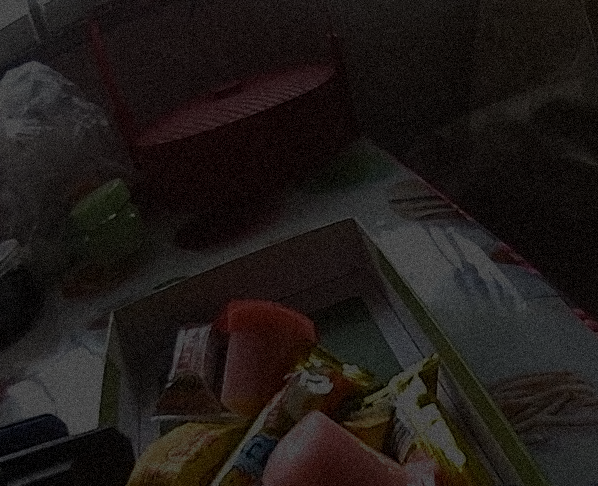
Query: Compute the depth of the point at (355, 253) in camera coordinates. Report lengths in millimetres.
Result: 294 mm.
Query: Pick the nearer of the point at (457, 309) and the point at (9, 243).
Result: The point at (457, 309).
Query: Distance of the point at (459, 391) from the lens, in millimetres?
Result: 179 mm.
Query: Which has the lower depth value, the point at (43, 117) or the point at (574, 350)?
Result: The point at (574, 350).
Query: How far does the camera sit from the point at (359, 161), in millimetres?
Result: 465 mm.
